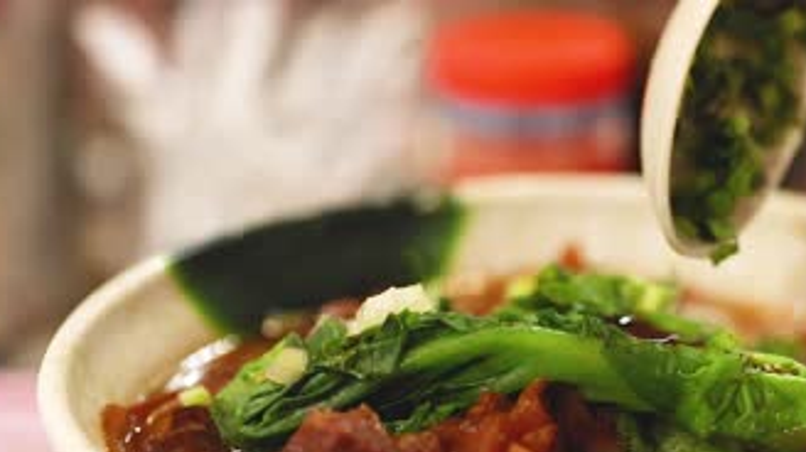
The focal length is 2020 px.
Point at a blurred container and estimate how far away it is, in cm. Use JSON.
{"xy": [529, 94], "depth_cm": 71.3}
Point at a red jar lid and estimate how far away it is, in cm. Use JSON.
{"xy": [532, 57], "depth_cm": 71.2}
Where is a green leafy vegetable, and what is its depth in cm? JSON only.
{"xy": [571, 350], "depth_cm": 41.7}
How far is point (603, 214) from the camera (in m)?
0.555
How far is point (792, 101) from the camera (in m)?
0.505
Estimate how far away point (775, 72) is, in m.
0.500
